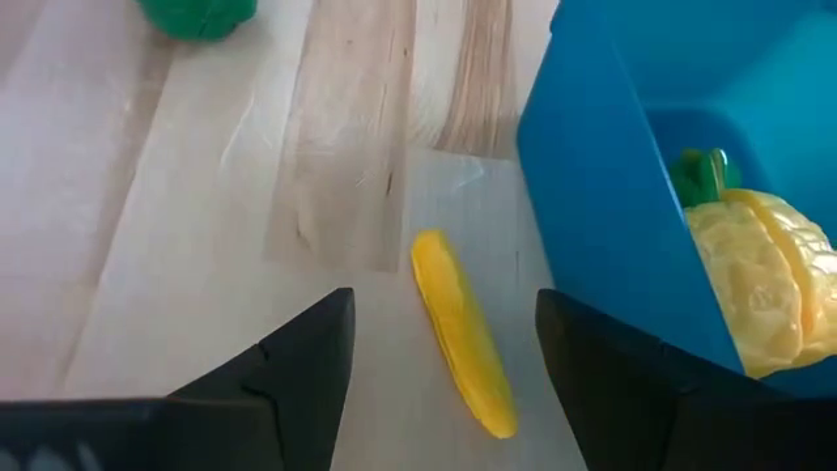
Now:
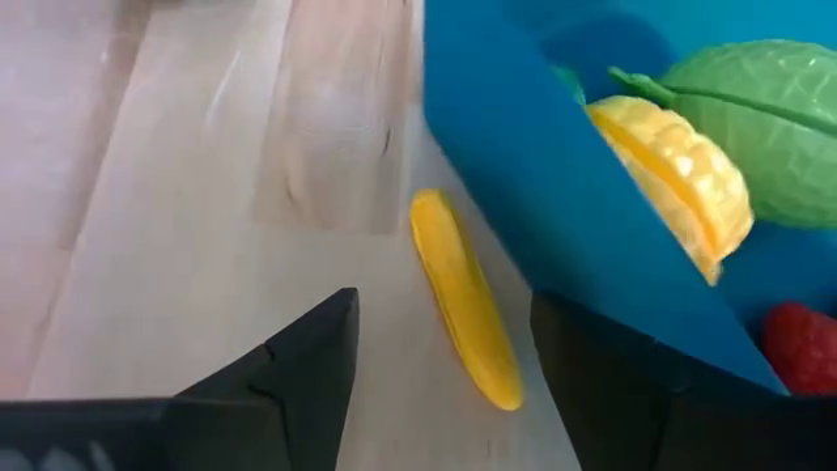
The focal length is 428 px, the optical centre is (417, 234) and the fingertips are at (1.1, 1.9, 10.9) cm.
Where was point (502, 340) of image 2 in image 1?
[499, 375]
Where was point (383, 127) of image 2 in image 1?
[386, 171]
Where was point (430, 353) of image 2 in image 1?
[429, 386]
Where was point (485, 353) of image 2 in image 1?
[482, 386]
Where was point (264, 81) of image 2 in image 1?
[276, 128]
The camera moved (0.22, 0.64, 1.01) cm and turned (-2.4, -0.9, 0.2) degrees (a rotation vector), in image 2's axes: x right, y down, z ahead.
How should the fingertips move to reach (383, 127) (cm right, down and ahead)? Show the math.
Match in image 1: (386, 171)
Lens distortion: small
With the camera's turn undone = (386, 171) rotated by (2.4, 0.9, -0.2) degrees = (392, 153)
Shift in y = 153 - 127 = 26 px
Pixels from centre = 153 - 234 = -81 px
Depth = (focal length * move down - pixels from centre * move ahead) / shift = (428 * 0.64 - (-81) * 1.01) / 26 = (273.92 - (-81.81)) / 26 = 355.73 / 26 = 13.7 cm
Right of the camera = (x - centre x) * depth / focal length = (383 - 417) * 13.7 / 428 = -1.1 cm
Down from the camera = (y - centre y) * depth / focal length = (127 - 234) * 13.7 / 428 = -3.4 cm
Offset = (right, down, depth) - fingertips = (-1.1, -3.4, 13.7) - (1.1, 1.9, 10.9) = (-2.2, -5.3, 2.8) cm
Between the fingers? no
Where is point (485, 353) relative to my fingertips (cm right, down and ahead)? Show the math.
Match in image 1: (482, 386)
Lens distortion: small
With the camera's turn undone = (482, 386) rotated by (2.4, 0.9, -0.2) degrees = (488, 366)
Shift in y = 366 - 353 = 13 px
Pixels from centre = 366 - 234 = 132 px
Depth = (focal length * move down - pixels from centre * move ahead) / shift = (428 * 0.64 - 132 * 1.01) / 13 = (273.92 - 133.32) / 13 = 140.6 / 13 = 10.8 cm
Right of the camera = (x - centre x) * depth / focal length = (485 - 417) * 10.8 / 428 = 1.7 cm
Down from the camera = (y - centre y) * depth / focal length = (353 - 234) * 10.8 / 428 = 3.0 cm
Offset = (right, down, depth) - fingertips = (1.7, 3.0, 10.8) - (1.1, 1.9, 10.9) = (0.6, 1.1, -0.1) cm
Between the fingers? maybe
